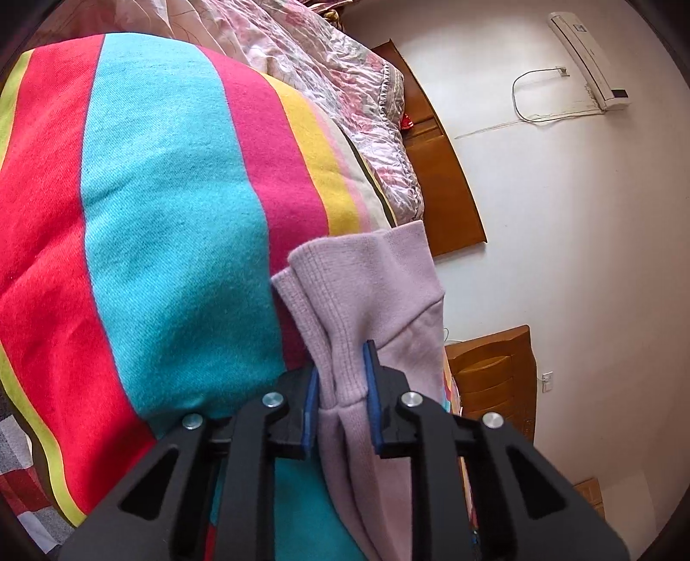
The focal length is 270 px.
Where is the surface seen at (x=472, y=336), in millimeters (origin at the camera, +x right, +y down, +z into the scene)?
(853, 348, 1604)

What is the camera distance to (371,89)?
1100mm

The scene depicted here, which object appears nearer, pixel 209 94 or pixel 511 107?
pixel 209 94

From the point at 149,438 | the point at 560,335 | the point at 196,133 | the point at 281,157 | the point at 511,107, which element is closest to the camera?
the point at 149,438

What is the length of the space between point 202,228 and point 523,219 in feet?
5.676

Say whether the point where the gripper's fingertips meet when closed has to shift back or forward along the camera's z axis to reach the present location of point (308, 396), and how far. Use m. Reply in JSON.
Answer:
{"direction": "back", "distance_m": 0.043}

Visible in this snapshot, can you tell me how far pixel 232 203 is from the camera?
9.2cm

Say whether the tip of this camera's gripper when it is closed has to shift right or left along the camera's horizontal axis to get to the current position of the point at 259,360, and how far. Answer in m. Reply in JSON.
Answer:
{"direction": "left", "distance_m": 0.034}

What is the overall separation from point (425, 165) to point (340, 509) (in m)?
1.630

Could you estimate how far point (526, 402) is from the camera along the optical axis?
1459 millimetres

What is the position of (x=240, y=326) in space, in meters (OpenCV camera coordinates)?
(-0.038, 0.016, 0.093)

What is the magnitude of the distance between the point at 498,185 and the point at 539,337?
103.7cm

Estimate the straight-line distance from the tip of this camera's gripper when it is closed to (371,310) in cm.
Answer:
2.7

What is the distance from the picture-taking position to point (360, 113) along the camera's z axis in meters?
1.091

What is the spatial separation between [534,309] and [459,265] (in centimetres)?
60.7

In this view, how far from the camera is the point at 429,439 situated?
0.205 feet

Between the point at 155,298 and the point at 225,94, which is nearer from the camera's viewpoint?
the point at 155,298

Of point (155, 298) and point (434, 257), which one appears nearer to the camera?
point (155, 298)

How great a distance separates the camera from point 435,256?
1552mm

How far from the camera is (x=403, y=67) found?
1274mm

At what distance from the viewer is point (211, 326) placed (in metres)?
0.080

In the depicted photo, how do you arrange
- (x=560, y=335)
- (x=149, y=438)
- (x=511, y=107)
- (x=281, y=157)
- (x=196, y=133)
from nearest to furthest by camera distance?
1. (x=149, y=438)
2. (x=196, y=133)
3. (x=281, y=157)
4. (x=511, y=107)
5. (x=560, y=335)

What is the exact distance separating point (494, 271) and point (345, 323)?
164.6 cm

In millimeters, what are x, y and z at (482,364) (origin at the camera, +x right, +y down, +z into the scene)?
(876, 508, 1480)

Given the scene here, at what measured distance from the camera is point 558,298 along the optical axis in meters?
1.333

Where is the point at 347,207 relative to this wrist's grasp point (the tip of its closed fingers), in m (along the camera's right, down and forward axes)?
(0.002, -0.084, 0.038)

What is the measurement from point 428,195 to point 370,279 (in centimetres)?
150.2
